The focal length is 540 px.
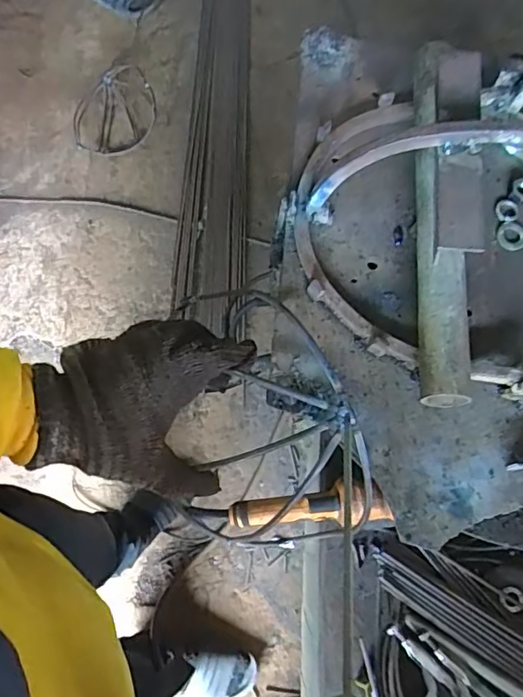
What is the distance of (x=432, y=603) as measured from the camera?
1.997 feet

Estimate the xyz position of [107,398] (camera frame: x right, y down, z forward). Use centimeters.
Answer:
(-10.7, 3.5, 37.0)

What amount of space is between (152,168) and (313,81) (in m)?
1.061

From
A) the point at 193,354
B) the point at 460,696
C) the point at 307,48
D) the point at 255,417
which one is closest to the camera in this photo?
the point at 193,354

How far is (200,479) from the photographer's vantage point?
1.291ft

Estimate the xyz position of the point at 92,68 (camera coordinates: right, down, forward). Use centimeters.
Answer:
(-47.9, -79.6, 152.8)

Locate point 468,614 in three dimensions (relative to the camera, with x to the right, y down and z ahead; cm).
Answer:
(23.4, 30.1, 60.2)

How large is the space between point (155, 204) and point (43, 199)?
0.292 metres

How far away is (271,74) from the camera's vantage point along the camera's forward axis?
1.519m

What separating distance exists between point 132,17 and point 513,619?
174.1 centimetres

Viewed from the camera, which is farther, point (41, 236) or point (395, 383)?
point (41, 236)

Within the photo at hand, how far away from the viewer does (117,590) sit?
112.0cm

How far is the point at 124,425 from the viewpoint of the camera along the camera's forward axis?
37.1 cm

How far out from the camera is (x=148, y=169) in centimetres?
143.9

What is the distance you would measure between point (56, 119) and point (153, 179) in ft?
1.243

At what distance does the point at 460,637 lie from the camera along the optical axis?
0.596m

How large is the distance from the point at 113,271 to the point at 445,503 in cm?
115.3

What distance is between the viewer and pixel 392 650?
0.594 m

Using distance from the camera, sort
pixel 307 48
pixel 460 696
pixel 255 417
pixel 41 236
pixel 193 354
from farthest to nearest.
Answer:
1. pixel 41 236
2. pixel 255 417
3. pixel 460 696
4. pixel 307 48
5. pixel 193 354

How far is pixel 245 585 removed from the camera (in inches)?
44.10

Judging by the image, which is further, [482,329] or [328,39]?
[328,39]

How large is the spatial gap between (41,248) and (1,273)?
0.116 metres

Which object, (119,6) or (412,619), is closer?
(412,619)
